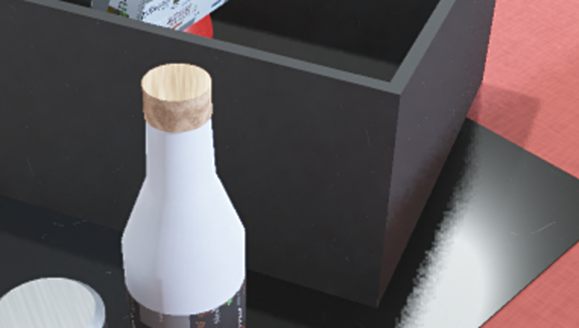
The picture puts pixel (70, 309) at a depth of four hundred sixty-six millimetres.
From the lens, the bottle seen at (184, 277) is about four hundred seventy-four millimetres away.
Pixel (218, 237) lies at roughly four hundred seventy-six millimetres from the camera.
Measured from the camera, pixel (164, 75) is four hundred forty-five millimetres away.
